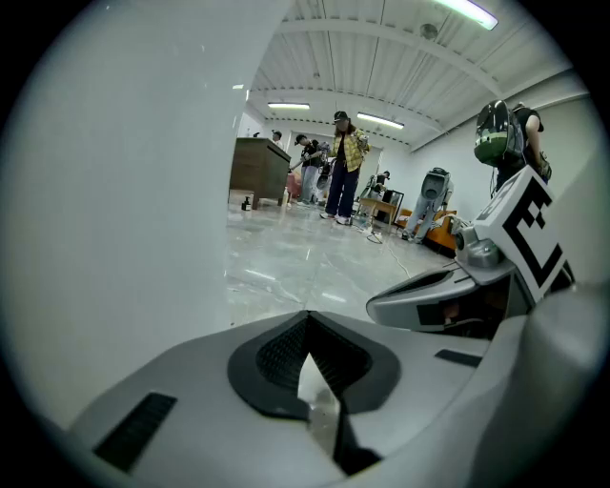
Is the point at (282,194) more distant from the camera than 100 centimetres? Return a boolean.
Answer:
True
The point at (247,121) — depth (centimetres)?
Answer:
About 393.5 centimetres
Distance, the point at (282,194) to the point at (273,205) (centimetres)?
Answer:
About 20.6 centimetres
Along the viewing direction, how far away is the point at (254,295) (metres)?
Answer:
About 0.365 metres
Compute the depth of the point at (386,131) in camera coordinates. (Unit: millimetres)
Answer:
About 3389 millimetres
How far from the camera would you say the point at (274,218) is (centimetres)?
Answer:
About 124.9 centimetres
